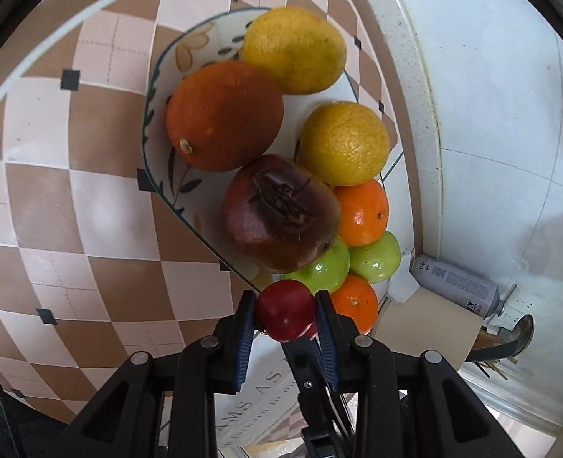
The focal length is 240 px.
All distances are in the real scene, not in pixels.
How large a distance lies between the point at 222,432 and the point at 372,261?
312mm

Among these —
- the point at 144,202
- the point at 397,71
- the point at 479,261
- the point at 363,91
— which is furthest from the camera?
the point at 479,261

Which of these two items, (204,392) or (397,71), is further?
(397,71)

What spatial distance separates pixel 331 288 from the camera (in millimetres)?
168

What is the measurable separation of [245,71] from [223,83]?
0.011 metres

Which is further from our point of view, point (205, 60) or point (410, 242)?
point (410, 242)

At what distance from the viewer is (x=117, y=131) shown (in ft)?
0.321

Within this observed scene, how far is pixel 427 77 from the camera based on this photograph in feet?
0.683

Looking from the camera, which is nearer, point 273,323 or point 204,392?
point 204,392

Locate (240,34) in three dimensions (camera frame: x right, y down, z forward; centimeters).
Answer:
(-2.4, -11.4, 10.2)

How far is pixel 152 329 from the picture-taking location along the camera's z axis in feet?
0.470

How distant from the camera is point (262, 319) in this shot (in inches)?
4.18

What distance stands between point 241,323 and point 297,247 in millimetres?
42

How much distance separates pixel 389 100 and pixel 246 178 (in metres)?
0.242

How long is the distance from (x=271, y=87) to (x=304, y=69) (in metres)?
0.024

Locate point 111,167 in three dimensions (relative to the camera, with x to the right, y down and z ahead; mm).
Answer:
(-94, -35, 102)

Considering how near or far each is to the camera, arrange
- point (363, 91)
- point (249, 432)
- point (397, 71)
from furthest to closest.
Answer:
point (249, 432), point (397, 71), point (363, 91)

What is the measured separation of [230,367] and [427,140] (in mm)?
356

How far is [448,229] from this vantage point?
0.380 metres

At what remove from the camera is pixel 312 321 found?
4.32 inches

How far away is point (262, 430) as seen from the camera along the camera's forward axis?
30.1 centimetres

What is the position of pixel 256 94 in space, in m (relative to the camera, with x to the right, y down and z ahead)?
(-0.010, -0.054, 0.083)

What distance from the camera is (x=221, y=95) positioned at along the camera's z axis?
7.6 centimetres
